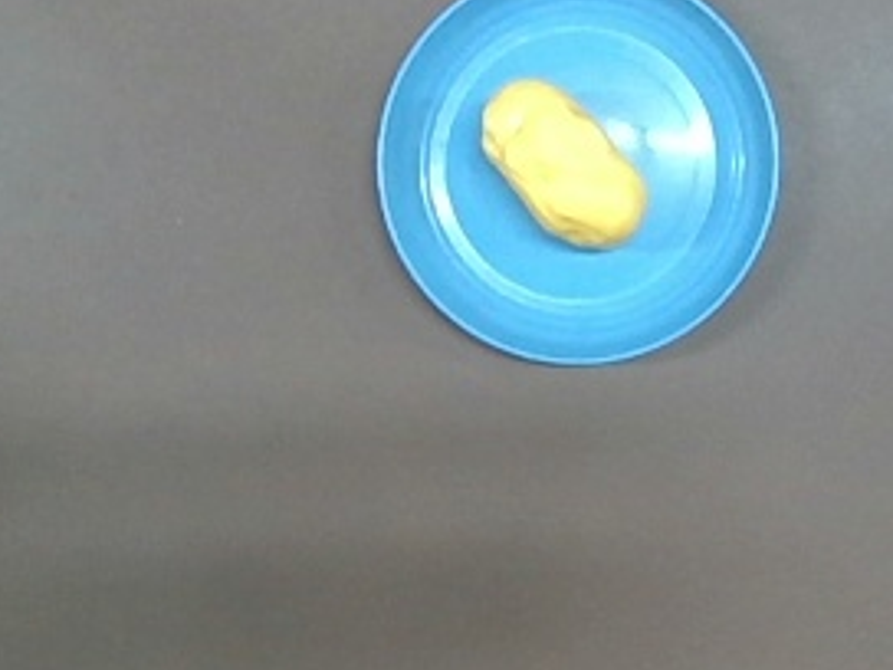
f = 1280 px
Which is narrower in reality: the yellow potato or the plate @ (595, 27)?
The yellow potato
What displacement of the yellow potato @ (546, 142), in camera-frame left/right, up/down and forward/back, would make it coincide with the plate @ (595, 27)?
Right by 2.2 cm, up by 6.2 cm, forward by 4.2 cm
